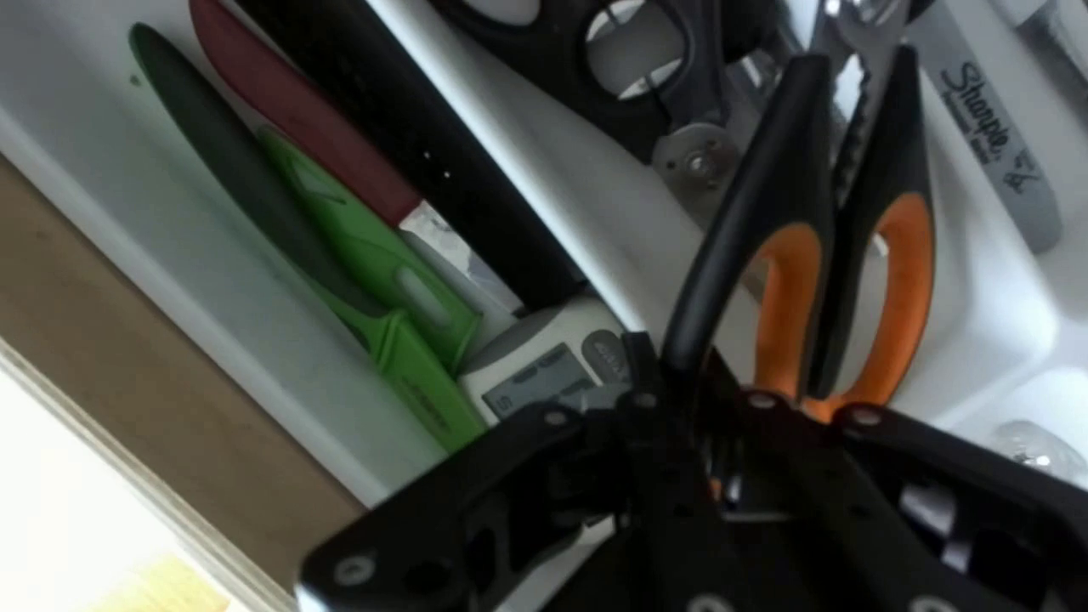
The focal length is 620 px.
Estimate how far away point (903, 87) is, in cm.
14.3
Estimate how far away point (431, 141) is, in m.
0.184
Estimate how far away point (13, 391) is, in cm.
13.1
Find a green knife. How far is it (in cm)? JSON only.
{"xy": [387, 269], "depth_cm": 20.4}
